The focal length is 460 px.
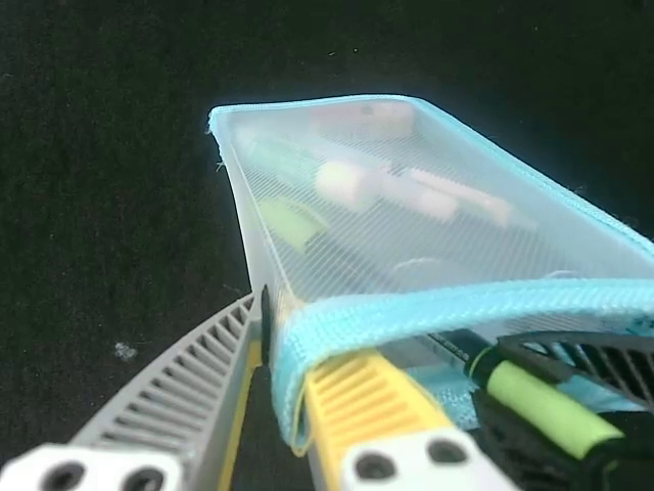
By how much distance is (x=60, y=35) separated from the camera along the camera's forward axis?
32.8 centimetres

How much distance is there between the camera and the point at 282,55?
12.69 inches

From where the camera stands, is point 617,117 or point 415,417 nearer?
point 415,417

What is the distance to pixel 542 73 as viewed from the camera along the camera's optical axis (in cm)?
31.7

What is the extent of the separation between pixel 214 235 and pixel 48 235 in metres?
0.103

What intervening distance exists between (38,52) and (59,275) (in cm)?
16.2

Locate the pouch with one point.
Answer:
(410, 225)

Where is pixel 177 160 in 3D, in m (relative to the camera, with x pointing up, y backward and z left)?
(0.052, -0.302, 0.090)

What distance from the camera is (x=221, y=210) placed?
11.57 inches

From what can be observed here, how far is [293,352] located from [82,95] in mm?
290

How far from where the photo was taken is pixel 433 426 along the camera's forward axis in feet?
0.268

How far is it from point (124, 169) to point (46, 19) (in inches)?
5.27

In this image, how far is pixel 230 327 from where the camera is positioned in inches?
4.63

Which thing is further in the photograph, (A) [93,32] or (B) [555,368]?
(A) [93,32]

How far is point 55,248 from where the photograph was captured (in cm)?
28.8

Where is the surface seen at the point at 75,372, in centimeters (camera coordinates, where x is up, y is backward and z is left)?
(-7.7, -26.9, 13.9)

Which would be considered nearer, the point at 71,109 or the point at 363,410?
the point at 363,410

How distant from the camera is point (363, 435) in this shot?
0.083 meters
